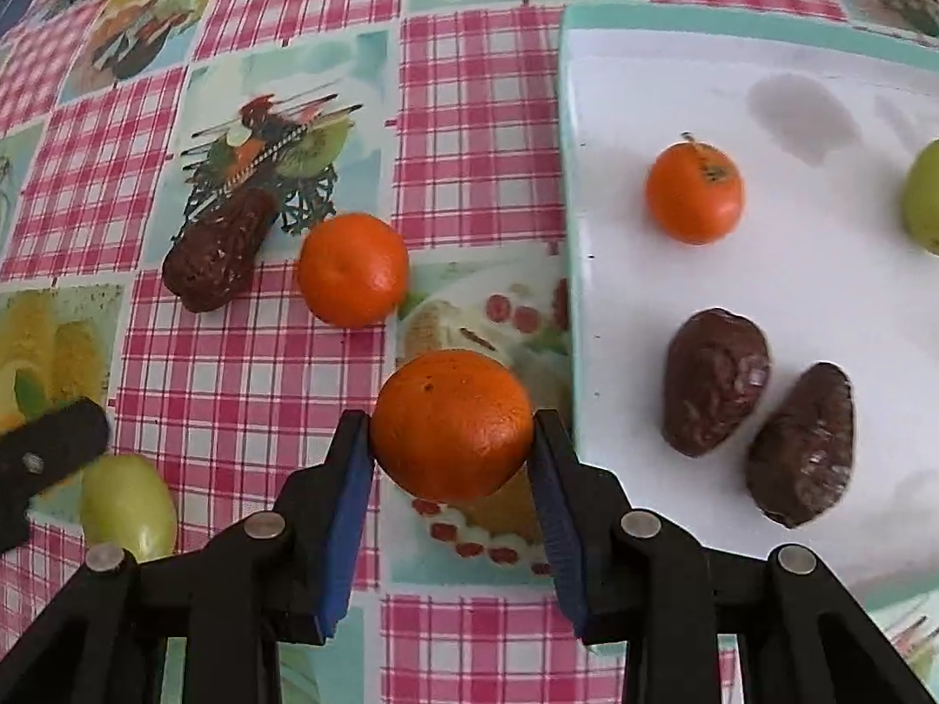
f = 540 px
Question: Seen through the back of a slide of this image, which side holds the dark brown fruit at (802, 450), left or right? Return JSON.
Answer: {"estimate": "left"}

Question: If you had to point to where the green fruit at (125, 501) isn't, would you point left or right of centre? Return JSON.
Answer: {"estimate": "right"}

Question: Looking through the camera, which side of the green fruit at (125, 501) does the orange at (449, 422) not sit on, right or left? Return JSON.
Answer: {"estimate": "left"}

Question: Which way do you tap the orange at (449, 422), left or right in this view, to open the gap between it and the dark brown fruit at (802, 450)? Return JSON.
Answer: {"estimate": "left"}

